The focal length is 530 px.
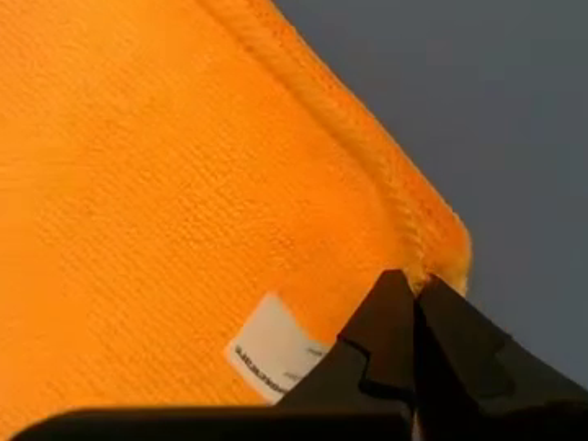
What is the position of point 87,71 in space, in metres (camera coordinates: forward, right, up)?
(0.135, -0.051, 0.037)

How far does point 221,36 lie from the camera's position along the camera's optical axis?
5.28 inches

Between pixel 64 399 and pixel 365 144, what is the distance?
9.1 centimetres

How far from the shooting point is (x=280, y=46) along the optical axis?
0.129m

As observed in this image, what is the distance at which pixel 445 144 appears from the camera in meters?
0.127

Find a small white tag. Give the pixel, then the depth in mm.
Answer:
(270, 350), 121 mm

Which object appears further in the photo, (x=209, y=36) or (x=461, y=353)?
(x=209, y=36)

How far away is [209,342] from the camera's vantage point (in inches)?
4.85

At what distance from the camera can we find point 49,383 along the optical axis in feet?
0.418

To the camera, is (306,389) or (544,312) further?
(544,312)

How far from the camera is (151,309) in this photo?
0.126m

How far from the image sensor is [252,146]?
0.128 meters

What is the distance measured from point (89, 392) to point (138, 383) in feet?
0.039

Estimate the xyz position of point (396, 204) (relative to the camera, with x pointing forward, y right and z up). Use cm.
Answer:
(12.0, 2.3, 0.4)

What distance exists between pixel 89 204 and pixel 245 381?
0.056 m

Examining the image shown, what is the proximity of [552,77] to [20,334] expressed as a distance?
14.3 cm

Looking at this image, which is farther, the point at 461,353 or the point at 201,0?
the point at 201,0

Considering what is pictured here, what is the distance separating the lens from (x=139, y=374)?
12.5 cm
